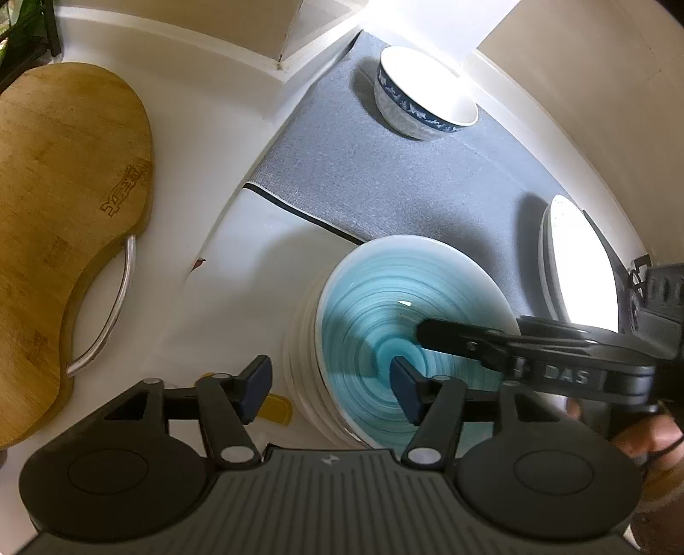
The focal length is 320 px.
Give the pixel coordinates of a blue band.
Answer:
(411, 104)

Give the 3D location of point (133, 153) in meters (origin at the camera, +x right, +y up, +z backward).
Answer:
(-0.144, 0.093, -0.178)

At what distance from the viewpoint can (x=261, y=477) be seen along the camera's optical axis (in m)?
0.05

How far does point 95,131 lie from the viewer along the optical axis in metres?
0.17

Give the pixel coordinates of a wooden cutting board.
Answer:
(63,205)

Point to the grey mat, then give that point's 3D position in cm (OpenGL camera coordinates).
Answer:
[385, 184], at (4.4, 8.8, -26.8)

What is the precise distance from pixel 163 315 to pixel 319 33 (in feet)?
0.93

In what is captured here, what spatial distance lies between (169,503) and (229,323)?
15.2cm

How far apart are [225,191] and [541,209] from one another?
40.1 centimetres

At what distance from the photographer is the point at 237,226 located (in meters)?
0.21

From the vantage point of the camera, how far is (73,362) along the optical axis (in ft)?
0.45

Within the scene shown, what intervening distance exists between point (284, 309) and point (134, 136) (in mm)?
172

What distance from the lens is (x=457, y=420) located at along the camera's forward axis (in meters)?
0.07

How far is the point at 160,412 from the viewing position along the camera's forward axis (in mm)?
71

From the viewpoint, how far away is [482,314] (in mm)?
176

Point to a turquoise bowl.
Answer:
(385, 319)

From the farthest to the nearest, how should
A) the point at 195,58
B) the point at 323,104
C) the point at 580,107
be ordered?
the point at 580,107 → the point at 323,104 → the point at 195,58

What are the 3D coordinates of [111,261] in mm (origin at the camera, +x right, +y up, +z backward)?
(-144, 15, -167)

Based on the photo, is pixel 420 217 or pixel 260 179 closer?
pixel 260 179

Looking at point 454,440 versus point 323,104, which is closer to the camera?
point 454,440

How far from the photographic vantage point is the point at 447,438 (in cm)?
6.5
